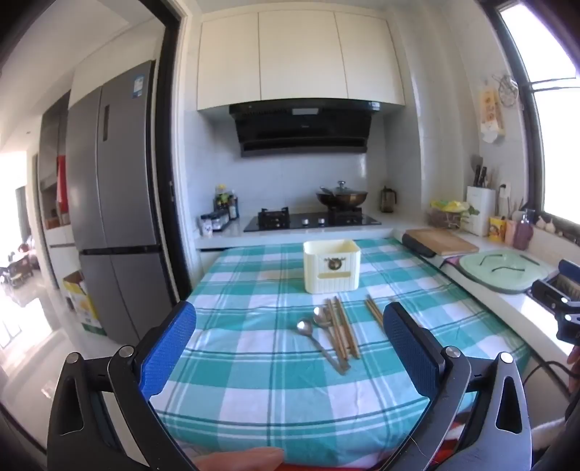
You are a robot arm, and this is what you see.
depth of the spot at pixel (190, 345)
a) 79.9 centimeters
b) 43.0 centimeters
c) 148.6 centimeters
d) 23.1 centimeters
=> b
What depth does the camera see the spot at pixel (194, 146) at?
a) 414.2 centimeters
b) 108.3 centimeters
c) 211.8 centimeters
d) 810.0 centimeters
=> b
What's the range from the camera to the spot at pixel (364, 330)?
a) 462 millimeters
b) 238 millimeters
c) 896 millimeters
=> a
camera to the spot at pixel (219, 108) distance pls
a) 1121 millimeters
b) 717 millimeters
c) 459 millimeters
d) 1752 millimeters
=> a
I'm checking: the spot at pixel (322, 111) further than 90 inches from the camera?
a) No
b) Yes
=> a
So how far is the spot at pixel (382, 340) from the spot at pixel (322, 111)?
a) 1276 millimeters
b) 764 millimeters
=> a
